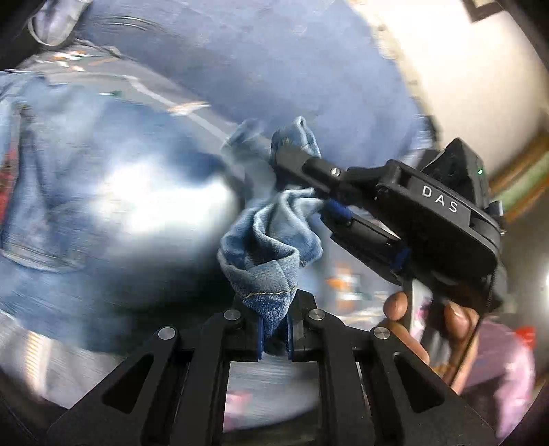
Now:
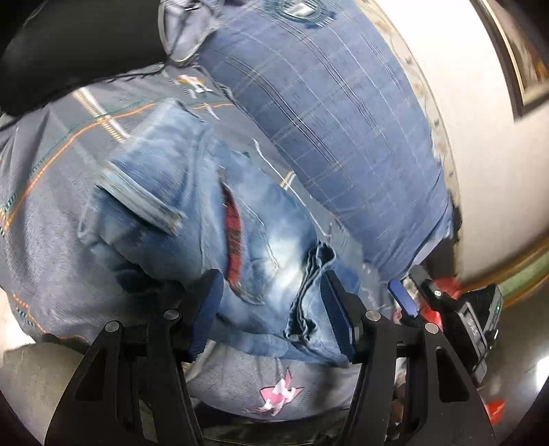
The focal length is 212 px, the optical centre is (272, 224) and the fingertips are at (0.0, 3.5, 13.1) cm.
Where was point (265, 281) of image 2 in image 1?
[96, 229]
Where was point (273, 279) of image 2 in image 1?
[118, 224]
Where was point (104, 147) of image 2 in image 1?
out of view
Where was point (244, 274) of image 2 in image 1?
[20, 226]
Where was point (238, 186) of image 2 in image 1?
[55, 117]
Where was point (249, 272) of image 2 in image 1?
[39, 220]
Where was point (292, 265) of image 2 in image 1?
[160, 195]
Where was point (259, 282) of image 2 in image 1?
[77, 233]
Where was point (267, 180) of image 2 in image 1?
[105, 100]
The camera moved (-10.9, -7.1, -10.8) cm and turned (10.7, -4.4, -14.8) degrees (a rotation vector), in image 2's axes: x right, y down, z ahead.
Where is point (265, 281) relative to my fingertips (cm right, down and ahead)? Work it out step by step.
In image 1: (96, 229)
Lens distortion: too large to triangulate
Estimated depth ≈ 23.2 cm
Right of the camera ≈ -0.7 cm
Down from the camera ≈ 6.4 cm
Offset = (right, down, depth) - fingertips = (-0.7, 6.4, 23.2) - (0.0, 3.5, 13.1) = (-0.7, 2.9, 10.1) cm
Between the fingers? no
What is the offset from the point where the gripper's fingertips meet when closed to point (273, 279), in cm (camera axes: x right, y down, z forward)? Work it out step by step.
In image 1: (118, 224)
Lens distortion: too large to triangulate
Estimated depth ≈ 24.4 cm
Right of the camera ≈ 0.1 cm
Down from the camera ≈ 6.5 cm
Offset = (right, down, depth) - fingertips = (0.1, 6.5, 24.4) - (0.0, 3.5, 13.1) = (0.1, 3.0, 11.3) cm
Between the fingers? no
